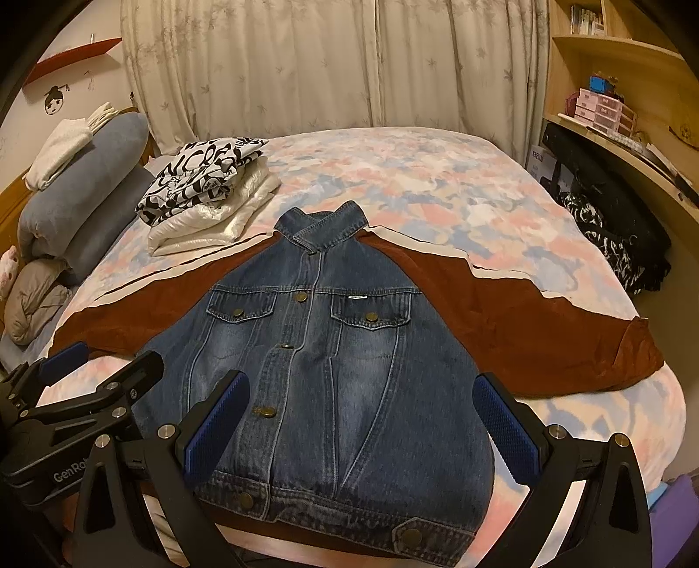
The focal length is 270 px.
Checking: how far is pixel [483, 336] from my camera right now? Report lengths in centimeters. 42.8 cm
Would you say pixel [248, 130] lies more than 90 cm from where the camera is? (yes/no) yes
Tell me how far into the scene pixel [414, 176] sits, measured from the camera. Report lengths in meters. 0.905 m
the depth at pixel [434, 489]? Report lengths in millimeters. 259 mm
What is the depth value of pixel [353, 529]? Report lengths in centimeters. 22.6 cm
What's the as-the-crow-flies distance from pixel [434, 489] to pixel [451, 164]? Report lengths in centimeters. 114.3 cm
